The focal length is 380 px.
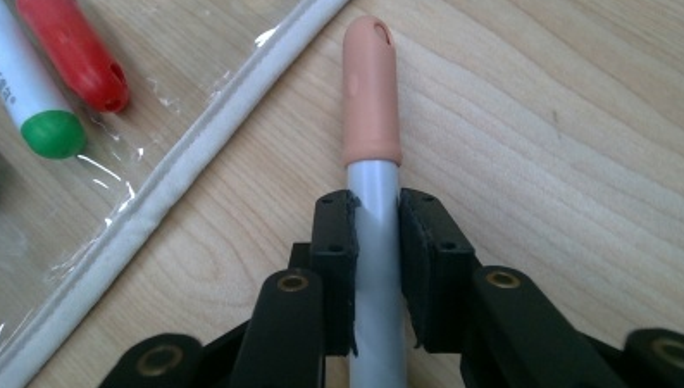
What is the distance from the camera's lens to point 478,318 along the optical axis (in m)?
0.063

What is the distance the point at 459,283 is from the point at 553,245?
0.058 m

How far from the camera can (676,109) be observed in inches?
4.57

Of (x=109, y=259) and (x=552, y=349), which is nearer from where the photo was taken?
(x=552, y=349)

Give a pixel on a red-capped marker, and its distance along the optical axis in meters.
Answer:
[71, 47], 0.114 meters

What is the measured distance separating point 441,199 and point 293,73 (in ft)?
0.209

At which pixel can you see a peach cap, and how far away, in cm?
(371, 83), 9.2 cm

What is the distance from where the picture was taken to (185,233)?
0.379ft

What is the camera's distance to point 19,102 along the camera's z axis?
109mm

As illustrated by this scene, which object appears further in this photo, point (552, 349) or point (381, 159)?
point (381, 159)

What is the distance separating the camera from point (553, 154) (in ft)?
0.378

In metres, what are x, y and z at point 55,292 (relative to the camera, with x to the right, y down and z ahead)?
(-0.085, 0.029, 0.111)

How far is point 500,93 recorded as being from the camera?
4.74 inches

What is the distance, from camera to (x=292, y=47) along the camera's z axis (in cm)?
12.1

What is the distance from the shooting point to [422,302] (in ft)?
0.237

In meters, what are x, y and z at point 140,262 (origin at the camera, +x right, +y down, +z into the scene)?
(-0.062, 0.021, 0.114)

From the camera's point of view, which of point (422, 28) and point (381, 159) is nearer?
point (381, 159)

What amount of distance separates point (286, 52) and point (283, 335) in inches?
3.69

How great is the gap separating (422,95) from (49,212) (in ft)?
0.415
